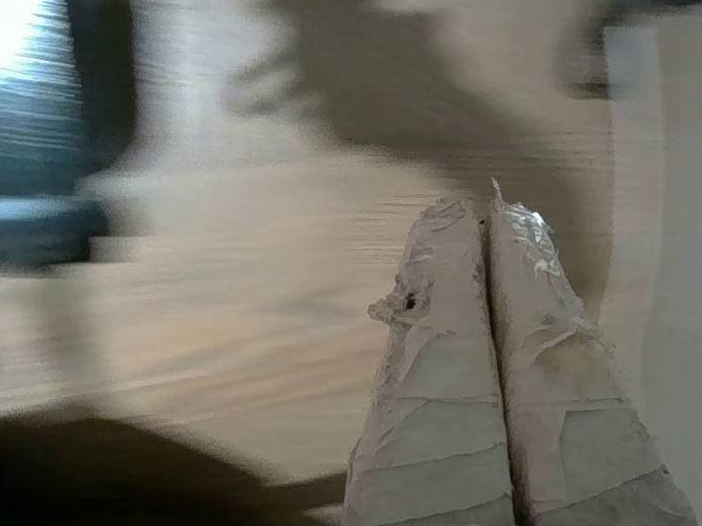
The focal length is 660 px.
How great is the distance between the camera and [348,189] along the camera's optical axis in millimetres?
609

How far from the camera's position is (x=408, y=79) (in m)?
0.58

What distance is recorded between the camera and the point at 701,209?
65.4cm

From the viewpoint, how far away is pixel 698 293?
26.79 inches

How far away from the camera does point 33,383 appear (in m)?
0.63

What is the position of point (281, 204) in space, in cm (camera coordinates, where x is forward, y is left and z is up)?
(60.4, 6.1, 5.3)

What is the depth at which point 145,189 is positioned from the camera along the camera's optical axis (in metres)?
0.57

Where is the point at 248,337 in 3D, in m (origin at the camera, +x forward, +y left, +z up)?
(0.653, 0.098, -0.073)

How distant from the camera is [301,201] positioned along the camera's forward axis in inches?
23.85

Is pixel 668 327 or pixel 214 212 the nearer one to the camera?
pixel 214 212

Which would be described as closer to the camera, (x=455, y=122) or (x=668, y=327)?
(x=455, y=122)

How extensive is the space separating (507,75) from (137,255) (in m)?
0.37

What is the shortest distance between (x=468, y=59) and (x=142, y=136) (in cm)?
28.7

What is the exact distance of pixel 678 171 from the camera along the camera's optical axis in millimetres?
670

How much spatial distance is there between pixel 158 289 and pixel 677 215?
54.6 cm

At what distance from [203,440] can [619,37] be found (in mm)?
575

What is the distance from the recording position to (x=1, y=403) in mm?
631

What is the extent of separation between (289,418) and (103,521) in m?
0.22

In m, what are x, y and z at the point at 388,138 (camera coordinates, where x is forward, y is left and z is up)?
(0.597, -0.035, 0.113)

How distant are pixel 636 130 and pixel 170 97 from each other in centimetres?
44.6
